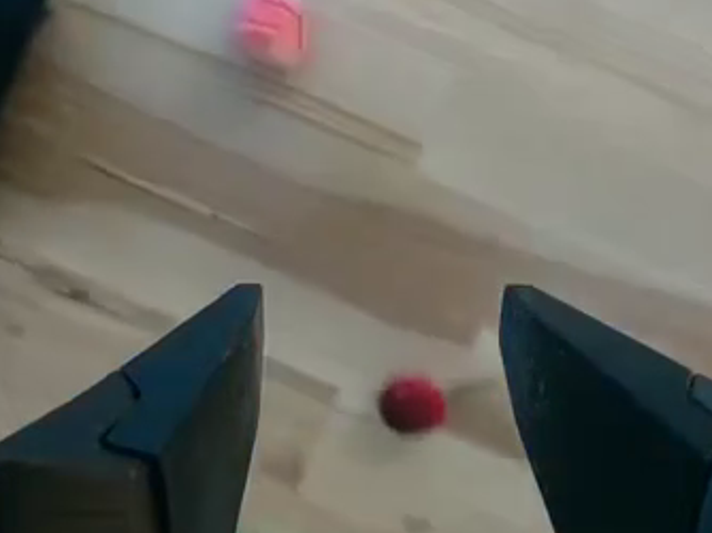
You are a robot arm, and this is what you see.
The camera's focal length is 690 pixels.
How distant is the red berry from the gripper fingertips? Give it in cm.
approximately 17.1cm
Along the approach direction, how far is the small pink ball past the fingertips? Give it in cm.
approximately 18.7cm
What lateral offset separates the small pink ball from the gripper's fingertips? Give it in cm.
3.5cm left
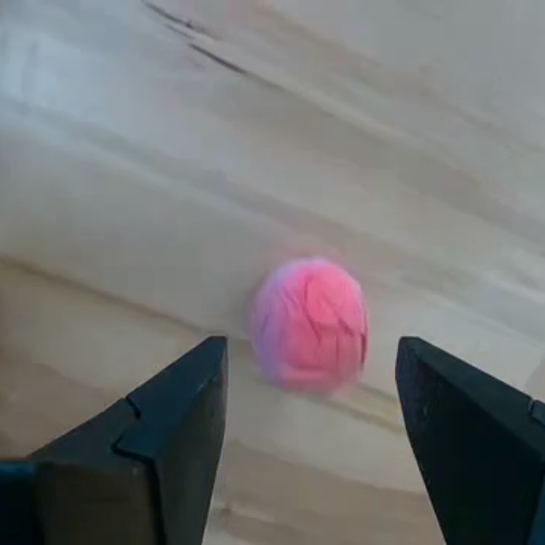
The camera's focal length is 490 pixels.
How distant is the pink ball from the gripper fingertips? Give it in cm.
approximately 1.0cm
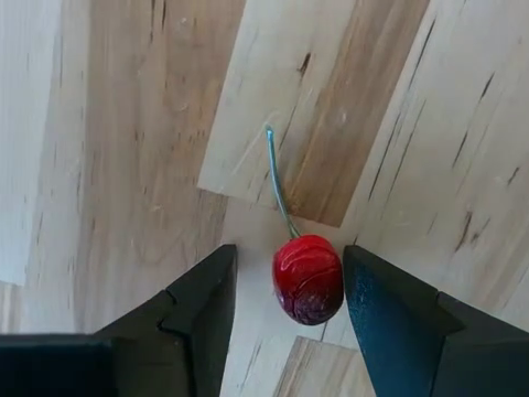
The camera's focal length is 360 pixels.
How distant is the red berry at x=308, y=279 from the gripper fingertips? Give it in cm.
approximately 1.2cm
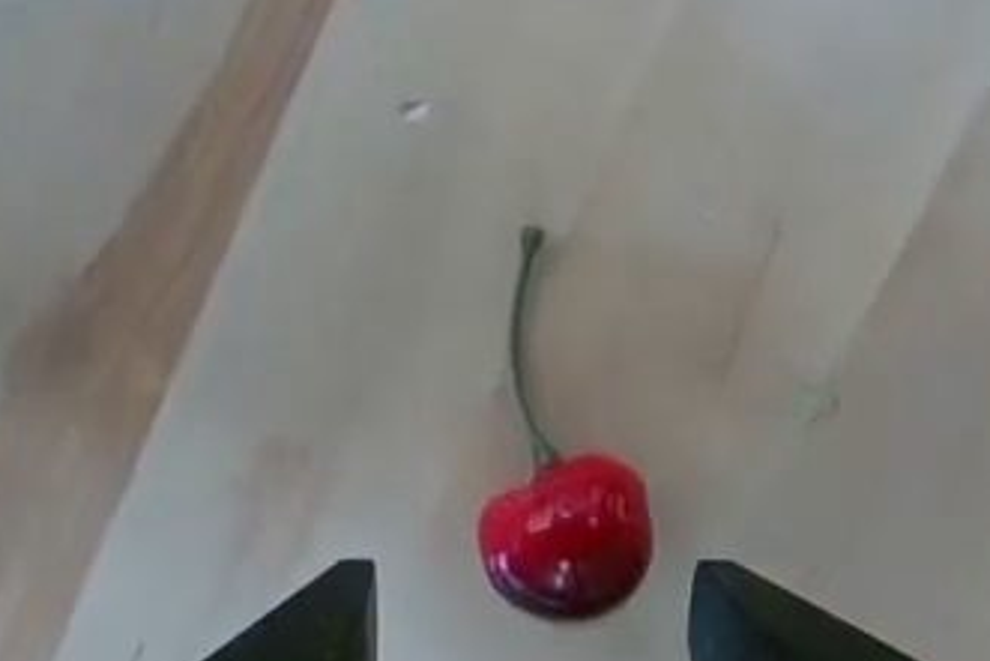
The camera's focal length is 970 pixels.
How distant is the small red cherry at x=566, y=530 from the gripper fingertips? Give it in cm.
approximately 2.6cm
